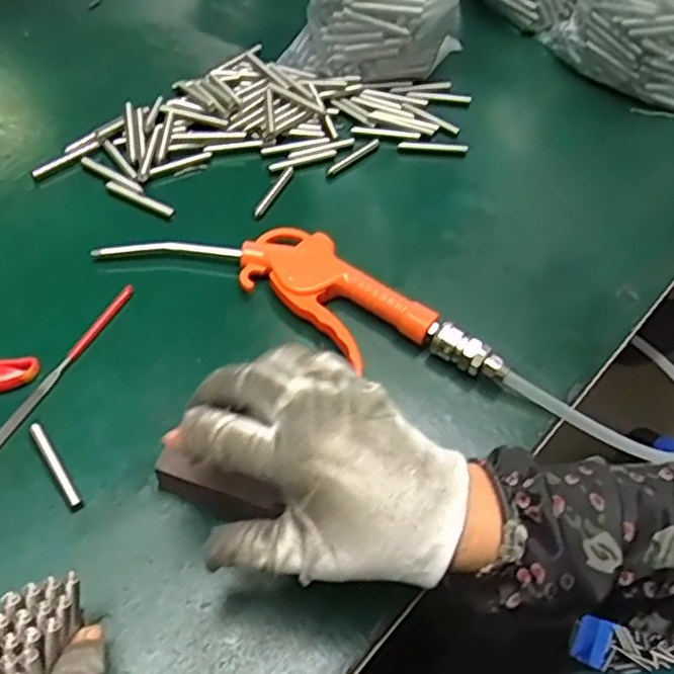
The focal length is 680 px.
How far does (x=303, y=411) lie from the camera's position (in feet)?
0.972

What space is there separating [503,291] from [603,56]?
0.301m

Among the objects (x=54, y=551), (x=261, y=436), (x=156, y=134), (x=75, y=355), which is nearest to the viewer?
(x=261, y=436)

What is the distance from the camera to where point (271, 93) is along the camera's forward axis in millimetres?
578

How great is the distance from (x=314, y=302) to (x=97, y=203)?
0.193m

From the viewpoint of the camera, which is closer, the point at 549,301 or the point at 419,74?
the point at 549,301

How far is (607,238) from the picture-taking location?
67.2 cm

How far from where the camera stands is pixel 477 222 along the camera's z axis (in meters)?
0.535

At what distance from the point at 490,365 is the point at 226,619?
0.708 feet

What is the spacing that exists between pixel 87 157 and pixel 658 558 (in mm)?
470

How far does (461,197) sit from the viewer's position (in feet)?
1.803

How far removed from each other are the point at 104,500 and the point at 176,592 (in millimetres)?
65

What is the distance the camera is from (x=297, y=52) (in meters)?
0.632

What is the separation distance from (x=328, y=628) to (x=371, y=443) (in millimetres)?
116

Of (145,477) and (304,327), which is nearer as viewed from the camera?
(145,477)

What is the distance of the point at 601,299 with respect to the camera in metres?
0.497

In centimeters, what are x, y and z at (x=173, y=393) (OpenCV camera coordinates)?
(-10.1, 3.5, 42.1)

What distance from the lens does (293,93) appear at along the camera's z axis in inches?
22.86

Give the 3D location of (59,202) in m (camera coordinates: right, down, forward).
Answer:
(-0.209, -0.101, 0.514)

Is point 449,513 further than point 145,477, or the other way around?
point 145,477

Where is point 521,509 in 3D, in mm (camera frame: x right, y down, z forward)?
(82, 77, 305)

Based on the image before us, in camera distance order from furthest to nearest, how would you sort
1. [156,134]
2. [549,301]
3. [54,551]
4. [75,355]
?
[156,134]
[549,301]
[75,355]
[54,551]

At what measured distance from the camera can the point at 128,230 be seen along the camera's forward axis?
0.502m
